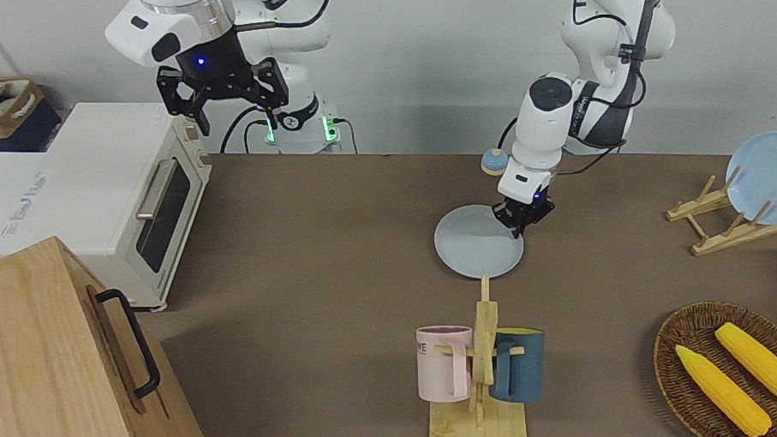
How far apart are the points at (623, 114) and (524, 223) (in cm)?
29.4
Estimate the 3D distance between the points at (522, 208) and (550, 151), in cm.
16.6
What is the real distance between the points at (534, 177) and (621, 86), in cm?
20.7
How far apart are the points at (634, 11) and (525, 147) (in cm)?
27.3
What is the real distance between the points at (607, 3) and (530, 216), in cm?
39.7
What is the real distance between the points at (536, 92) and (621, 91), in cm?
15.5
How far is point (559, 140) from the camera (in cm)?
86.6
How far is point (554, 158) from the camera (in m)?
0.90
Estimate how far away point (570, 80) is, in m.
0.91
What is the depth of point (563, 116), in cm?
83.2
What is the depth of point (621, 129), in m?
0.89
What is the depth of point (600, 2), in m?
0.86
